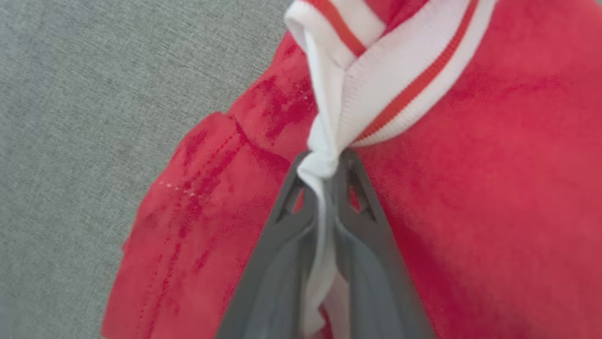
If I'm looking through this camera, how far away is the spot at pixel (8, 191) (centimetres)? around 18.0 centimetres
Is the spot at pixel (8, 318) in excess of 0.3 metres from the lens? nope
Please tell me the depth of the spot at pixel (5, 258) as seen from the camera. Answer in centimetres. around 18.1 centimetres
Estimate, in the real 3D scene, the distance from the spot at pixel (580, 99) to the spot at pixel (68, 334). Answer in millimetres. around 217 millimetres
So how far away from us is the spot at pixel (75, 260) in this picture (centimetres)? around 17.4 centimetres
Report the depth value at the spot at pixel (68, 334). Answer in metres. around 0.174 metres
